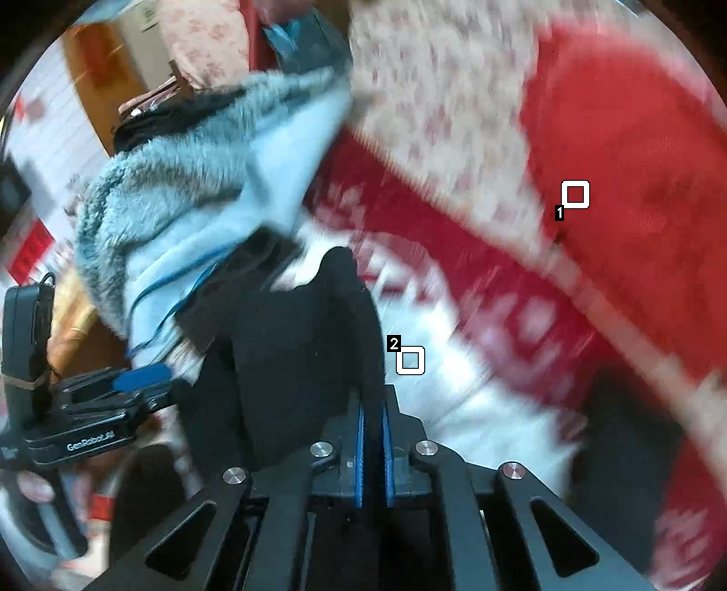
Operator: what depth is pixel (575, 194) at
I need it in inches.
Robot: 7.2
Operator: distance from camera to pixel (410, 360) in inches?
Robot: 7.6
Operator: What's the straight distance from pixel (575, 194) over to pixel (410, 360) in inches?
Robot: 8.5
